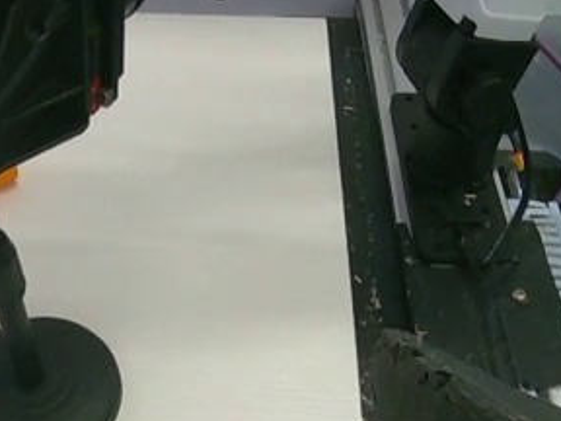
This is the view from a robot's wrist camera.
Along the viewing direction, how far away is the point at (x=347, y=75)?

77 cm.

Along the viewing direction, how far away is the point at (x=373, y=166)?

67 cm.

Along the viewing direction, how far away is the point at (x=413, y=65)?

57 cm.

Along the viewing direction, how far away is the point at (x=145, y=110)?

69 cm.

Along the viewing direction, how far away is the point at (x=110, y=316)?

52 cm.

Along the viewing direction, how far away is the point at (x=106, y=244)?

57 cm.

